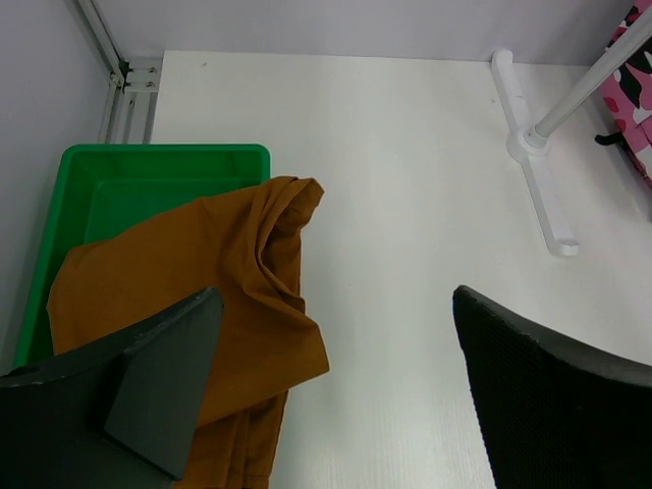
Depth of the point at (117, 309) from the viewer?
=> Roughly 36.3 centimetres.
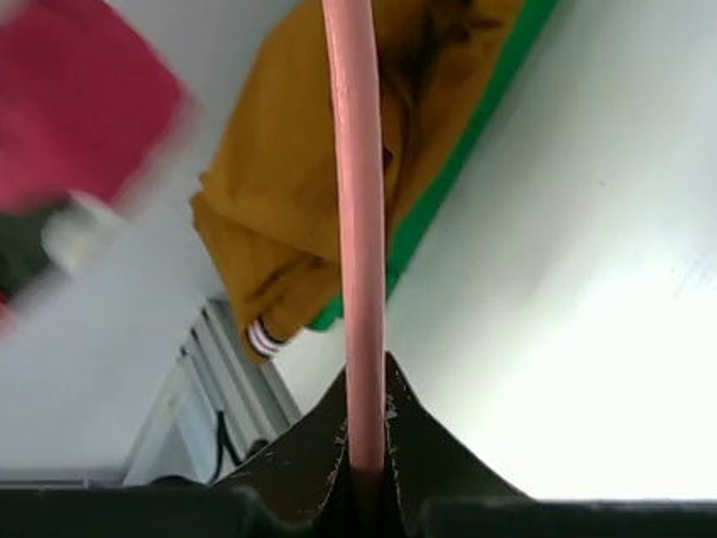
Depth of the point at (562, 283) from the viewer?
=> Roughly 40.5 centimetres.
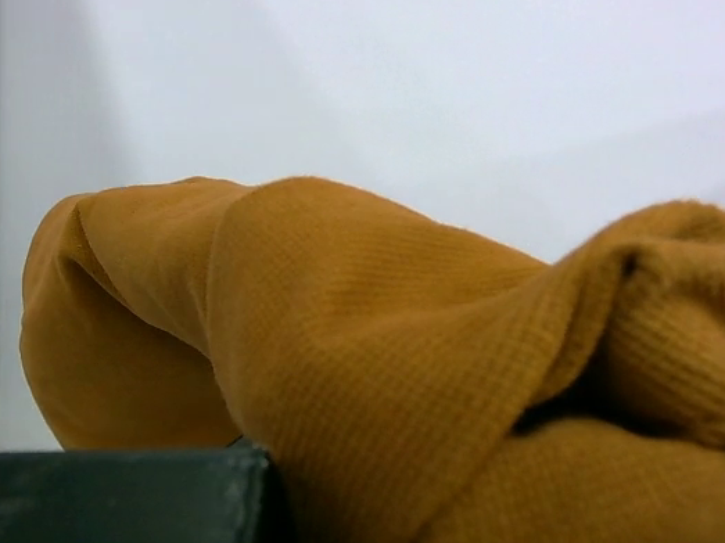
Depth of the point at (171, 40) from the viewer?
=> Roughly 56.4 centimetres.
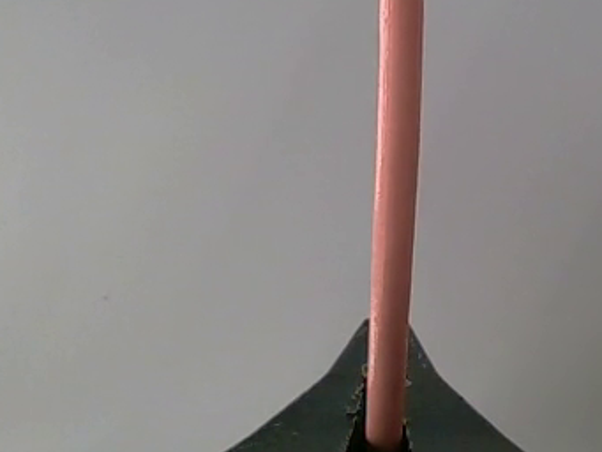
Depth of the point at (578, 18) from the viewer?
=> Roughly 60.4 centimetres.
